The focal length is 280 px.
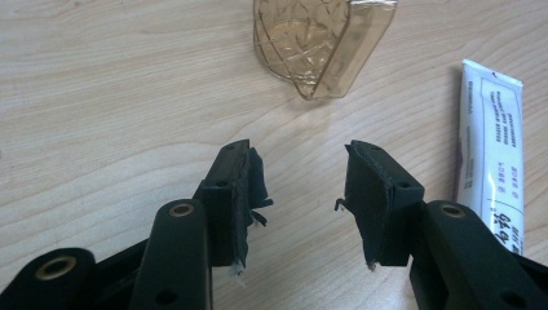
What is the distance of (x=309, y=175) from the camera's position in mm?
166

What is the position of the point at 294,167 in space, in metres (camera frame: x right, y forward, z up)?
(0.012, 0.167, -0.007)

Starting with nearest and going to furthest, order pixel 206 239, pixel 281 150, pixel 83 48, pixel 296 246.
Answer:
1. pixel 206 239
2. pixel 296 246
3. pixel 281 150
4. pixel 83 48

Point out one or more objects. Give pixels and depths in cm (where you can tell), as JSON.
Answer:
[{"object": "amber glass mug", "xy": [319, 44]}, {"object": "white tube", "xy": [491, 160], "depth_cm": 15.3}]

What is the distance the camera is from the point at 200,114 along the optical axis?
6.98 inches

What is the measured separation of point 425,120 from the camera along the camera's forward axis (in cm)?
19.3

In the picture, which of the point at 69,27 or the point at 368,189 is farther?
the point at 69,27

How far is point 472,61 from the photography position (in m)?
0.226

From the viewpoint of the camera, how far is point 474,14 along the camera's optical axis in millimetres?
255

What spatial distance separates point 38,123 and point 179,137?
0.270 feet

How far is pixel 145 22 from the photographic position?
20.9 cm

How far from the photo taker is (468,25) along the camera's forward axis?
0.810 ft

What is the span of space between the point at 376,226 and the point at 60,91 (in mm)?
199

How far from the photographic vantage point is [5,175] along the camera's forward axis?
0.149 m

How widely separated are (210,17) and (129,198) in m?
0.150

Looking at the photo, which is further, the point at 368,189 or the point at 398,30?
the point at 398,30

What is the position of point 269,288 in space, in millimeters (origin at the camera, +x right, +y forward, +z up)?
(-2, 136, -65)

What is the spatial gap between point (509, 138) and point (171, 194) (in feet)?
0.645
